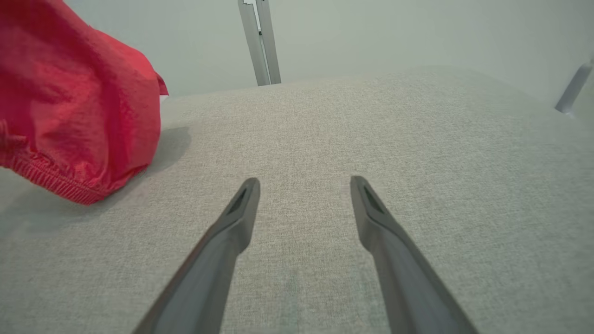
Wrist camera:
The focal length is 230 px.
The point at [219, 68] — depth? -> Its depth is about 67.7 cm.
From the point at [409, 37], how far is the point at [275, 201]? -> Just about 68.1 cm.
Tell me the distance between the camera and the point at [280, 88]. -> Roughly 39.1 cm.
